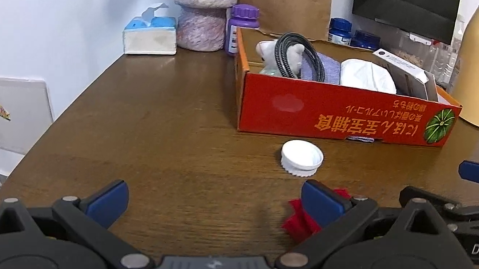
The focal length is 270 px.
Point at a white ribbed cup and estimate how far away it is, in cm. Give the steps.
Pixel: (302, 158)
Endpoints: (280, 151), (321, 165)
Apparent size = √((321 − 280)² + (165 − 151)²) = 43 px
Physical size ≈ 4.0 cm
Depth = focal length × physical size ÷ apparent size = 270 × 4.0 ÷ 43 = 25.1 cm
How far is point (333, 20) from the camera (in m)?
0.545
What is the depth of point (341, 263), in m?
0.054
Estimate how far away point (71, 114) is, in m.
0.298
